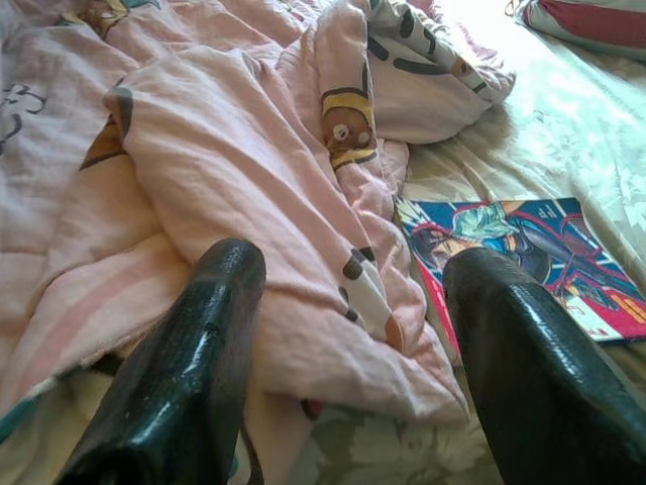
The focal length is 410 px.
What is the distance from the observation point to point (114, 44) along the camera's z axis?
0.414 metres

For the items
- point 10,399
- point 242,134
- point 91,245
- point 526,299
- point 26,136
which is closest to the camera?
point 526,299

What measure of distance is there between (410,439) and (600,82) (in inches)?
33.23

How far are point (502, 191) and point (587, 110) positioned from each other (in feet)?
1.243

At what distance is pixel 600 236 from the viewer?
16.49 inches

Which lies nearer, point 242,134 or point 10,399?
point 10,399

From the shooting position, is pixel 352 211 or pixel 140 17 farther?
pixel 140 17

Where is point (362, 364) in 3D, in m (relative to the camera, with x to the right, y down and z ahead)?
(0.021, 0.064, 0.214)

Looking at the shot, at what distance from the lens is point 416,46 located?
1.290 ft

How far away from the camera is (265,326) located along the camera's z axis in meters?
0.194

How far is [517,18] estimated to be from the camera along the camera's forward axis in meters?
0.938

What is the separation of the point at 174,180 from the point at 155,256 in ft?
0.140

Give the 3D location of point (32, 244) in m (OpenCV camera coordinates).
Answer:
(-0.171, 0.001, 0.238)

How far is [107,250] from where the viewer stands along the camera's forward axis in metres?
0.218

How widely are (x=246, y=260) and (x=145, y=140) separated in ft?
0.583

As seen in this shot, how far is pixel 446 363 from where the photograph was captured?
0.857 ft

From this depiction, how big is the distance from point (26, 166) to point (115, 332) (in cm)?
17.7

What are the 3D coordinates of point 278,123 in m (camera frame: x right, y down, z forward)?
(-0.032, -0.084, 0.290)

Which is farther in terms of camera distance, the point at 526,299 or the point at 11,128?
the point at 11,128

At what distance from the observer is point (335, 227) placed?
0.886 feet

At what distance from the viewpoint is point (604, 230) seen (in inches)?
16.88

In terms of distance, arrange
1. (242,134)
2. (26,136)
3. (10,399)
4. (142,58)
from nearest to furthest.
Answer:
(10,399) < (242,134) < (26,136) < (142,58)

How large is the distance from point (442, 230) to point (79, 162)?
28.8 cm
